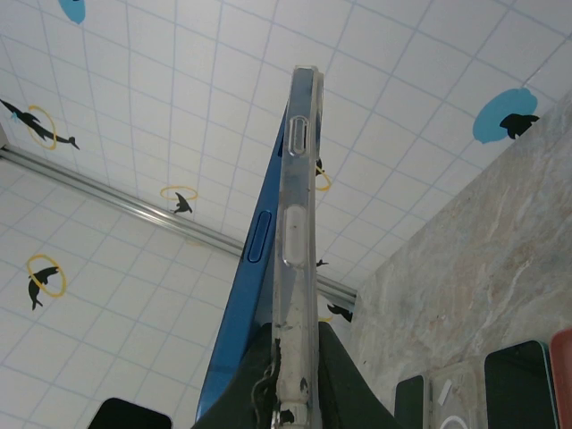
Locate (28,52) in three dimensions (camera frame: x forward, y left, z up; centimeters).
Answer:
(62.8, 47.4, 29.5)

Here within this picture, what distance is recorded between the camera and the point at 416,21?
420 mm

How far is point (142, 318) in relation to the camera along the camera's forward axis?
753 mm

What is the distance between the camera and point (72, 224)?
0.82 m

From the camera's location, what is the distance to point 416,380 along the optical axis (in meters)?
0.44

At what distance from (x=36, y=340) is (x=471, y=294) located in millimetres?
772

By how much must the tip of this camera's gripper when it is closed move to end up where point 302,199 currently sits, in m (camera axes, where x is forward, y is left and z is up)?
(-0.001, -0.001, 0.039)

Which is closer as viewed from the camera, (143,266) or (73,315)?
(73,315)

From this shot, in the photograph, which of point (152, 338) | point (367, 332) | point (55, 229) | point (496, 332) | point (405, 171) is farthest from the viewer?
point (55, 229)

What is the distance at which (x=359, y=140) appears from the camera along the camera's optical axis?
0.57m

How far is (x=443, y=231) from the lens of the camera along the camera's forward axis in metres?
0.56

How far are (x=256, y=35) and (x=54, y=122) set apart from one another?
534mm

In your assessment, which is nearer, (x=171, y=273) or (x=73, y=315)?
(x=73, y=315)

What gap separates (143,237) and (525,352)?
790mm

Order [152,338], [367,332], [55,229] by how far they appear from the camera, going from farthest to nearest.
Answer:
[55,229] > [152,338] > [367,332]

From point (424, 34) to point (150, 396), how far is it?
766 mm

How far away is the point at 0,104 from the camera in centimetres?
75.6

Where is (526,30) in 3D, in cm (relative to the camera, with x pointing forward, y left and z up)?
(39.5, -27.1, 21.0)

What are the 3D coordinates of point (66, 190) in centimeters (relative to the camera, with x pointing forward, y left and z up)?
(85.8, 55.2, 6.0)

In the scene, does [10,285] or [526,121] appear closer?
[526,121]

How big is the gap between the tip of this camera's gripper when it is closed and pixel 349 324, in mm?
838

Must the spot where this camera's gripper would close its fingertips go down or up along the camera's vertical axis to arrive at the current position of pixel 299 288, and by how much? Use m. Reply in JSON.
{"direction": "up", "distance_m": 0.018}

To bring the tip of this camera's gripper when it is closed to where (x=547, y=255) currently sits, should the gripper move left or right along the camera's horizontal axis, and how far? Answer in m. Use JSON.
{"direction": "right", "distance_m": 0.252}

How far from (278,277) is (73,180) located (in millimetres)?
943

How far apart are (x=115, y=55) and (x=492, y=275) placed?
25.74 inches

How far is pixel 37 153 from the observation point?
853mm

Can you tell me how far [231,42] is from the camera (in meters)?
0.51
